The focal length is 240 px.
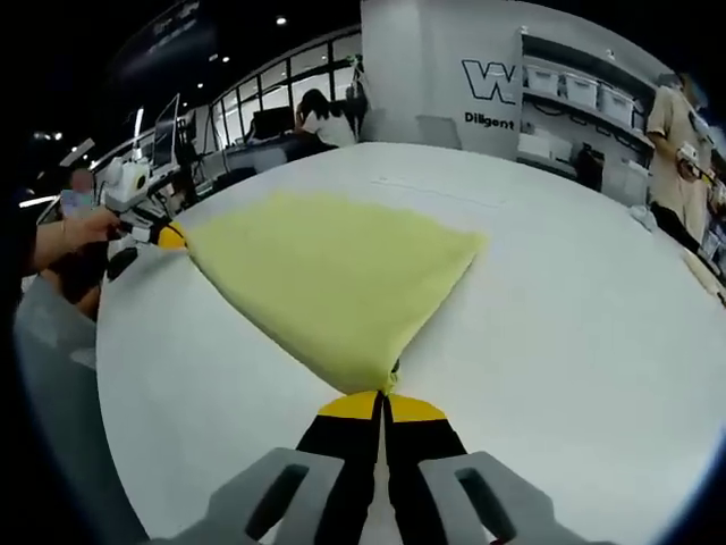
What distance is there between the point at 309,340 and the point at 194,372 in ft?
0.331

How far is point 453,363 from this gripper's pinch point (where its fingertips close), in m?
0.041

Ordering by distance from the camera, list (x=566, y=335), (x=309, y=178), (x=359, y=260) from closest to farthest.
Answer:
(x=566, y=335)
(x=359, y=260)
(x=309, y=178)

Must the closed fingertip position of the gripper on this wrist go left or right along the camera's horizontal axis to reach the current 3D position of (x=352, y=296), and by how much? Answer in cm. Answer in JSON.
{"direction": "left", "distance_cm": 2.9}

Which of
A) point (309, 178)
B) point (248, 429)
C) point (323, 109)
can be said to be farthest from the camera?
point (323, 109)

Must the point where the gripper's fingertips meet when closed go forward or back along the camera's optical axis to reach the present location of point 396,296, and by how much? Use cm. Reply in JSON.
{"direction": "forward", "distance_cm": 4.8}

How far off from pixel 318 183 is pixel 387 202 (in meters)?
0.200

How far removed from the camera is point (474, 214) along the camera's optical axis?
316 millimetres

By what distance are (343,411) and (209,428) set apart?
0.104 metres

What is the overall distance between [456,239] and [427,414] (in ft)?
0.670

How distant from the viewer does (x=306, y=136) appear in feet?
5.531

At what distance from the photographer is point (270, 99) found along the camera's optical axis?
3.210 metres

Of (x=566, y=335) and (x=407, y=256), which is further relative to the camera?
(x=407, y=256)

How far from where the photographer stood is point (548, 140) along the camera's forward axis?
1204mm

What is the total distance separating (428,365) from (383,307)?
51 mm

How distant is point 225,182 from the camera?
2104 mm

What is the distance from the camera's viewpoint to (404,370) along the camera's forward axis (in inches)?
5.58

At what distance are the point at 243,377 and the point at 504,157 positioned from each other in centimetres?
259.3

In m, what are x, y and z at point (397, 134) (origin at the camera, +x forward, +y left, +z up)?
(2.067, -0.215, 1.507)

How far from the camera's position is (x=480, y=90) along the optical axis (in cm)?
160.5

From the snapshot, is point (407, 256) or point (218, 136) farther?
point (218, 136)

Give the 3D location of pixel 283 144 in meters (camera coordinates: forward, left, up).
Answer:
(1.718, 0.813, 1.217)

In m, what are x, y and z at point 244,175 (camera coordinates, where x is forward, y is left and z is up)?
(2.075, 1.400, 1.157)

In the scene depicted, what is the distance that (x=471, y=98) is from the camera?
5.601 ft

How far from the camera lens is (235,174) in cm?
208.1

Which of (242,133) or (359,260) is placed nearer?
(359,260)

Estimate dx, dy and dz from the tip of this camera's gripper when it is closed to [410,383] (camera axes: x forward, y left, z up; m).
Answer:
(0.007, -0.009, -0.004)
